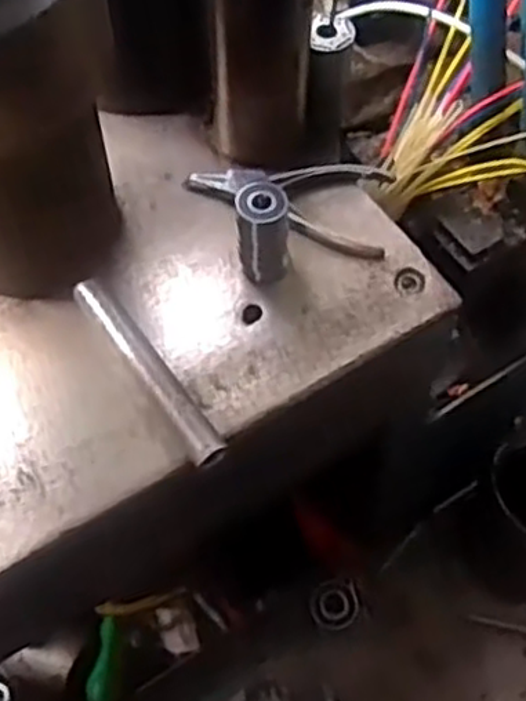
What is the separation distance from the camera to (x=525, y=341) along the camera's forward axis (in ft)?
2.576

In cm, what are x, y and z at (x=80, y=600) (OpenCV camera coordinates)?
(-17.0, 23.1, 84.1)

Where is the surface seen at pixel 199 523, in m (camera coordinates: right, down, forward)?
(-0.061, 0.164, 0.862)

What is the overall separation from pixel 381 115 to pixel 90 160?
328 millimetres

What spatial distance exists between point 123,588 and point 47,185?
1.577 feet

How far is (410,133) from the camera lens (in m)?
0.672

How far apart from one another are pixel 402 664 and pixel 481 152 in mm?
491

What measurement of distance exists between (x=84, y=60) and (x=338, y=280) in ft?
0.737

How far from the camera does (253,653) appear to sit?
86.5cm

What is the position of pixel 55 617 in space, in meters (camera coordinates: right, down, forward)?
(-0.189, 0.241, 0.826)

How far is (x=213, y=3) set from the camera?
0.520 m

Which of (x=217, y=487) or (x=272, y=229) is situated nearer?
(x=272, y=229)

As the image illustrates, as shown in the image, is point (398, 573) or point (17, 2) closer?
point (17, 2)

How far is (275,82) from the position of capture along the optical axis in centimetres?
56.5

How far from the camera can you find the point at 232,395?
1.722 ft

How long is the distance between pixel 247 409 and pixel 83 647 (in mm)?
427

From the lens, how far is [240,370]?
53.2 cm

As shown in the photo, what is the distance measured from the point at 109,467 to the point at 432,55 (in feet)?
1.368

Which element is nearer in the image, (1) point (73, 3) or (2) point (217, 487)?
(1) point (73, 3)

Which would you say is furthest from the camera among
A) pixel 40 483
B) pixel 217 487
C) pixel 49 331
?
pixel 217 487

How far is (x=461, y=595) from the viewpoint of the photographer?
90.2 centimetres

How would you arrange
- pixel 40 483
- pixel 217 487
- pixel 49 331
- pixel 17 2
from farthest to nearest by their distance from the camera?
1. pixel 217 487
2. pixel 49 331
3. pixel 40 483
4. pixel 17 2

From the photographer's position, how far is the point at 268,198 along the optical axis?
0.522 meters
